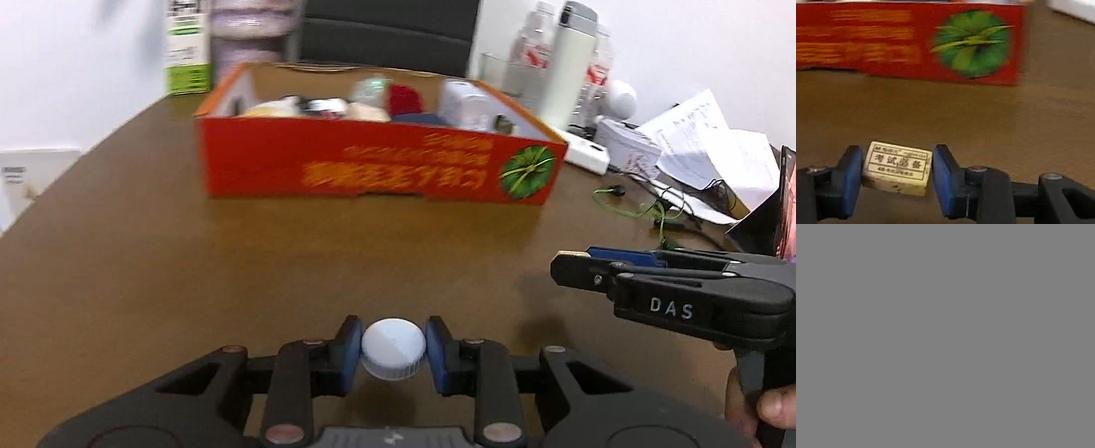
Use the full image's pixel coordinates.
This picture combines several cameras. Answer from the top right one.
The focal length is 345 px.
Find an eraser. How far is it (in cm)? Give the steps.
Pixel: (896, 169)
Edges: (893, 192), (901, 145)
Size in pixels = sqrt((901 - 893)**2 + (192 - 145)**2) = 48 px
Real size ~ 1.8 cm
Depth = focal length * real size / size in pixels = 345 * 1.8 / 48 = 12.9 cm
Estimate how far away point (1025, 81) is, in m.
0.27
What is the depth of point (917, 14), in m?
0.25
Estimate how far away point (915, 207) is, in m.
0.18
